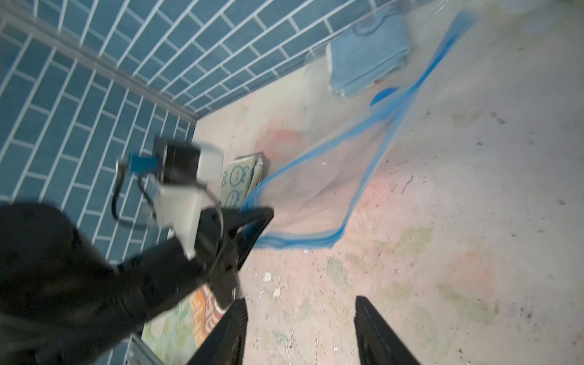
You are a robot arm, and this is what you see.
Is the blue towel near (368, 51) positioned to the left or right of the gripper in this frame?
right
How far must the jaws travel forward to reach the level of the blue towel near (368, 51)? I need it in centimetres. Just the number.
37.1
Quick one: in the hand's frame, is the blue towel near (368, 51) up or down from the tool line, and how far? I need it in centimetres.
13.0 up
